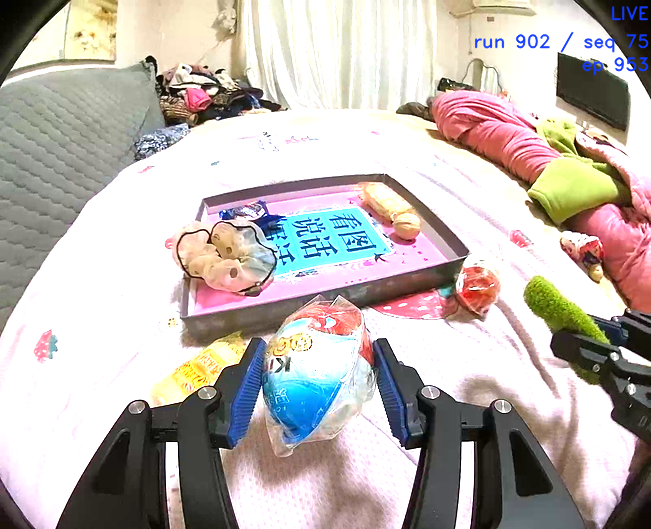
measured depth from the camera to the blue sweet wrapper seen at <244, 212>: 12.3 inches
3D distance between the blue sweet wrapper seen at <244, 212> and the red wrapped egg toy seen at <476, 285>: 11.2 inches
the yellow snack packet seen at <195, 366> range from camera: 6.4 inches
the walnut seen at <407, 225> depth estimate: 11.5 inches
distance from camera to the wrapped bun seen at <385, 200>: 13.1 inches
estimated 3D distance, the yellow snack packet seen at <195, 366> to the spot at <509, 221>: 19.5 inches
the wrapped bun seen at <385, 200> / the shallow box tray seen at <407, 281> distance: 5.9 inches
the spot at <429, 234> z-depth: 12.2 inches
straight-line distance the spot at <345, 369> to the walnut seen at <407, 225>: 9.6 inches
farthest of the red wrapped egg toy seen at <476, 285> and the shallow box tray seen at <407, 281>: the shallow box tray
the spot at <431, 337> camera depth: 8.0 inches
